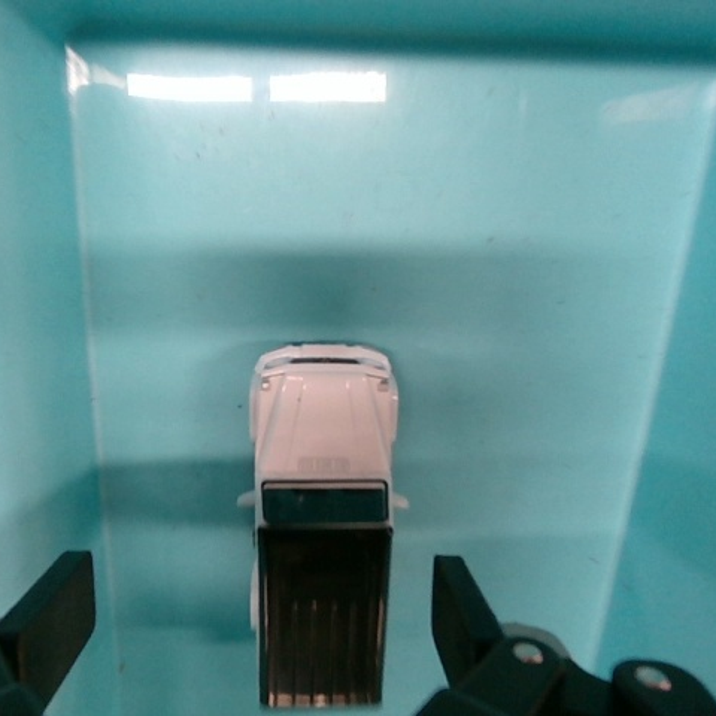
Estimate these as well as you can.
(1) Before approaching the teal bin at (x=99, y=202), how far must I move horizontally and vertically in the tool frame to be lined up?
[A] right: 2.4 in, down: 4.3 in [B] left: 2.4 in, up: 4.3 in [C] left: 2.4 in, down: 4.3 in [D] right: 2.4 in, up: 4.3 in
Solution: B
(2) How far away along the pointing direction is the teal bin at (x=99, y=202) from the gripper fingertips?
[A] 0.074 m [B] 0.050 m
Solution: B
